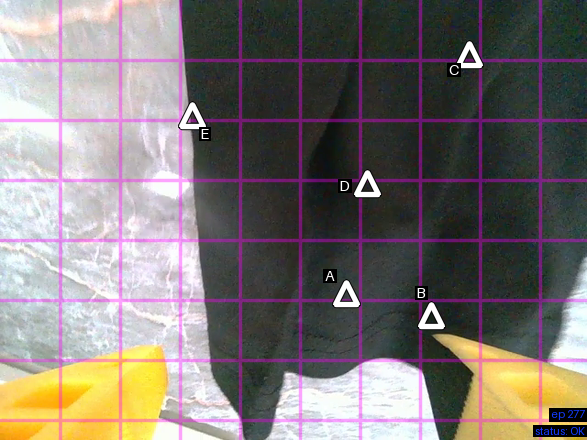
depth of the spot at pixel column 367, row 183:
12.0 cm.
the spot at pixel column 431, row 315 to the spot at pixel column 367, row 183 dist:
6.0 cm.
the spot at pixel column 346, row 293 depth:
13.3 cm.
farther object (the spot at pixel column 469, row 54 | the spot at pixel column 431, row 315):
The spot at pixel column 431, row 315.
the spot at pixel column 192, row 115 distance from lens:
11.3 cm.
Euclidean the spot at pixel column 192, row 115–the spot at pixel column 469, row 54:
8.4 cm.
